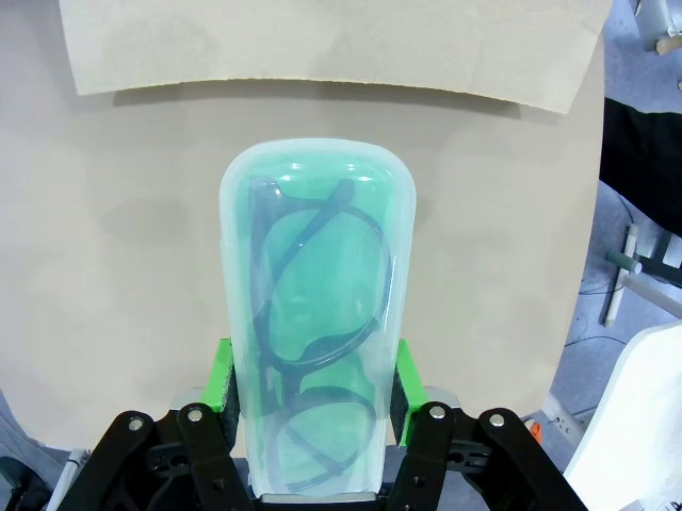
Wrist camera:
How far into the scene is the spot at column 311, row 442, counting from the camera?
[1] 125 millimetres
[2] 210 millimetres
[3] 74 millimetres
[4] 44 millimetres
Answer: [1] 125 millimetres
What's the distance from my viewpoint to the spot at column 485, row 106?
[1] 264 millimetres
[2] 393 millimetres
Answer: [1] 264 millimetres
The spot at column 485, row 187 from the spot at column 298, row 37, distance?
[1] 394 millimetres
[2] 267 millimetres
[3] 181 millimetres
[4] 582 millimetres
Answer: [3] 181 millimetres
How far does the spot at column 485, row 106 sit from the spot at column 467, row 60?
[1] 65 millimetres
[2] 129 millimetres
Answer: [1] 65 millimetres
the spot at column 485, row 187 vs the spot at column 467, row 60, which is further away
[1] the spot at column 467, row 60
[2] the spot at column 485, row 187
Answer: [2] the spot at column 485, row 187
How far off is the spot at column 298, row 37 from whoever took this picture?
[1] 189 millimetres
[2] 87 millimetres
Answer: [1] 189 millimetres
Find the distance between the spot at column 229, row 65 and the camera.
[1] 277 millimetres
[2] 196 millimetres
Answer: [2] 196 millimetres
